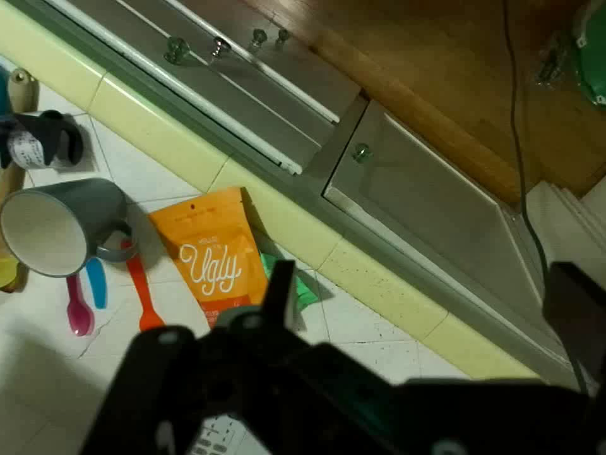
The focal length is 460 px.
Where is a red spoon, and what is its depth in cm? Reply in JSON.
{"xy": [139, 279], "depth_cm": 59.7}
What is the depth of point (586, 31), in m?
1.168
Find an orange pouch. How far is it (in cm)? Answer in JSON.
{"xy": [203, 228], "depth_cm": 53.2}
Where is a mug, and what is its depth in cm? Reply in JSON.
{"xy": [60, 218], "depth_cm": 46.4}
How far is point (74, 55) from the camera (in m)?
0.489
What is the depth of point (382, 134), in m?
1.124
